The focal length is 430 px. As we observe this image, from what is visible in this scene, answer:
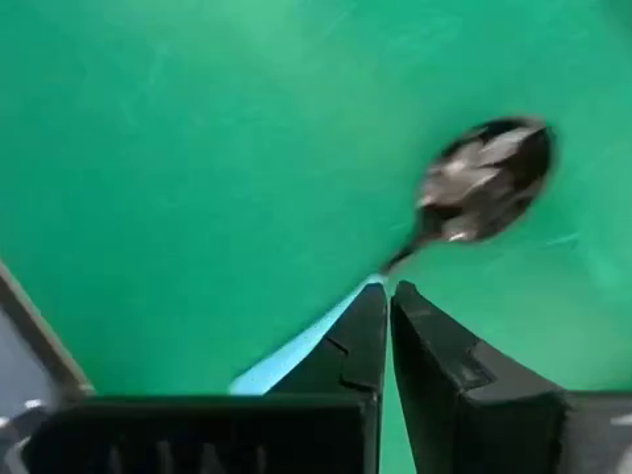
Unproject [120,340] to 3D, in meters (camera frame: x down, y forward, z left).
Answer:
(0.063, 0.271, 0.118)

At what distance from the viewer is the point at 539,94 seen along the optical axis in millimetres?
169

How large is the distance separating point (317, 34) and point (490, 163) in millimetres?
100

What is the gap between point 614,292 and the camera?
17.3 cm

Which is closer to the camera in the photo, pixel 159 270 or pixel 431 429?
pixel 431 429

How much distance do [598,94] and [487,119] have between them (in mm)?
44

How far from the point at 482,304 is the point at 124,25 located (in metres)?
0.235

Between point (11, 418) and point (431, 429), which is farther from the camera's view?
point (11, 418)

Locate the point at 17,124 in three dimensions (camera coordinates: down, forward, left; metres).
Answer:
(-0.069, 0.277, 0.182)

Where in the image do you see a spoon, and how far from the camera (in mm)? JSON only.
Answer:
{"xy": [486, 177], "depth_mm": 168}

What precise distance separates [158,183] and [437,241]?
0.154 m

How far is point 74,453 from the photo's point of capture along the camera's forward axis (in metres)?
0.037

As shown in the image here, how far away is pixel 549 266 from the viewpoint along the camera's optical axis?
0.179 metres

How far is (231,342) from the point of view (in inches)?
9.53

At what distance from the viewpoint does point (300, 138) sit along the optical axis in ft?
0.689

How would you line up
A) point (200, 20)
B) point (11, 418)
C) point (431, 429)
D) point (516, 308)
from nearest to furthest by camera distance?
point (431, 429) < point (516, 308) < point (200, 20) < point (11, 418)

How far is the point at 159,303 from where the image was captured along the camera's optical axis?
0.840 feet

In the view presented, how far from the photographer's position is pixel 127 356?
0.270 metres
